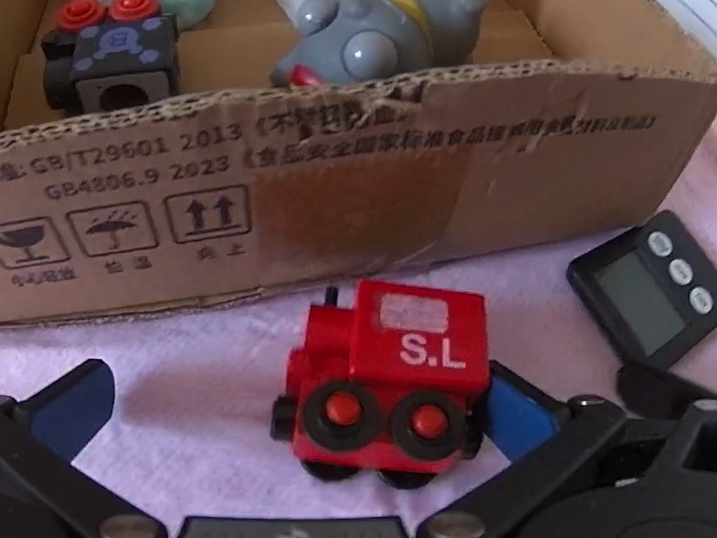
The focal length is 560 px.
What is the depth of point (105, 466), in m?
0.140
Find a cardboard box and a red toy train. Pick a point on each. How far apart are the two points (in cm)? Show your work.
Cardboard box: at (230, 192), depth ≈ 12.9 cm
Red toy train: at (387, 380), depth ≈ 11.6 cm
Offset in the image plane ≈ 5.4 cm
Depth offset = 12.9 − 11.6 = 1.3 cm
Distance = √(offset in the image plane² + depth offset²) = √(5.4² + 1.3²) = 5.6 cm
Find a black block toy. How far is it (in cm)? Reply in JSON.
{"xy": [113, 57], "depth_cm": 17.6}
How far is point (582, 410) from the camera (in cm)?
8.9
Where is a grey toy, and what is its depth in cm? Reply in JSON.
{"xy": [354, 36], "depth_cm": 16.9}
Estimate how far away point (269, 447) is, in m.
0.145
